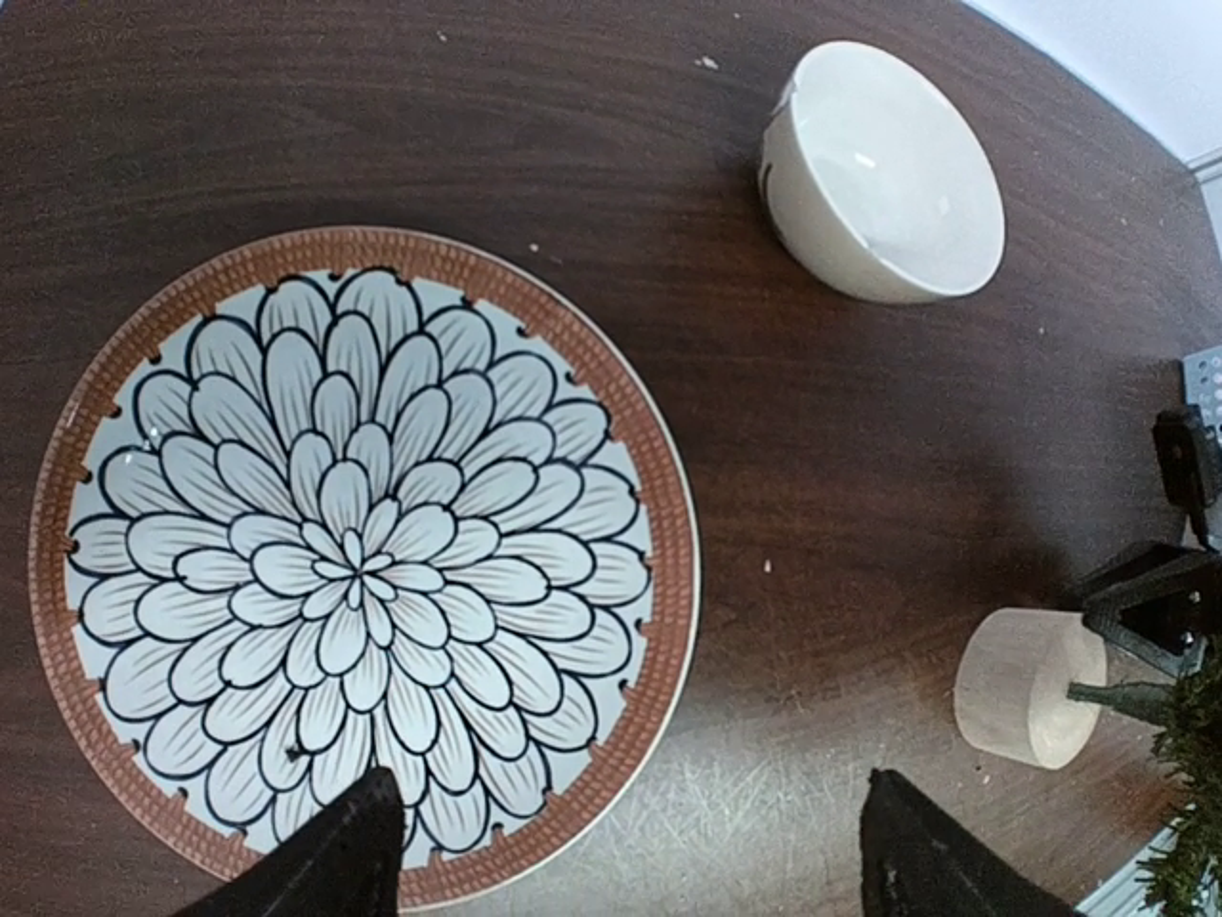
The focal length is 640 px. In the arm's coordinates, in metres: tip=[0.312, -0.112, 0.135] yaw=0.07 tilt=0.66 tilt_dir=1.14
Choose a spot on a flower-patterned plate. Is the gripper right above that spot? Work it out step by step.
Flower-patterned plate: at (363, 505)
Going straight down, the gripper lands at: (513, 687)
Gap right in the picture ≈ -0.049 m
Gap up in the picture ≈ 0.058 m
Picture right, in the arm's axes = (cos(yaw), sin(yaw)) = (cos(0.07), sin(0.07)) = (0.998, 0.070)
Picture up, in the arm's axes = (-sin(yaw), cos(yaw)) = (-0.070, 0.998)
Move = gap right × picture right + gap up × picture up = -0.049 × (0.998, 0.070) + 0.058 × (-0.070, 0.998) = (-0.053, 0.054) m
New position = tip + move = (0.312, -0.112) + (-0.053, 0.054) = (0.259, -0.058) m
Distance to move = √((-0.053)² + 0.054²) = 0.076 m
Lined up (within 0.02 m)? 0.076 ≥ 0.02, so no
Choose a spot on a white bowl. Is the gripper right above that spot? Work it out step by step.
White bowl: at (881, 191)
Going straight down, the gripper lands at: (513, 687)
Gap right in the picture ≈ 0.161 m
Gap up in the picture ≈ 0.211 m
Picture right, in the arm's axes = (cos(yaw), sin(yaw)) = (cos(0.07), sin(0.07)) = (0.998, 0.070)
Picture up, in the arm's axes = (-sin(yaw), cos(yaw)) = (-0.070, 0.998)
Move = gap right × picture right + gap up × picture up = 0.161 × (0.998, 0.070) + 0.211 × (-0.070, 0.998) = (0.146, 0.222) m
New position = tip + move = (0.312, -0.112) + (0.146, 0.222) = (0.458, 0.110) m
Distance to move = √(0.146² + 0.222²) = 0.266 m
Lined up (within 0.02 m)? 0.266 ≥ 0.02, so no
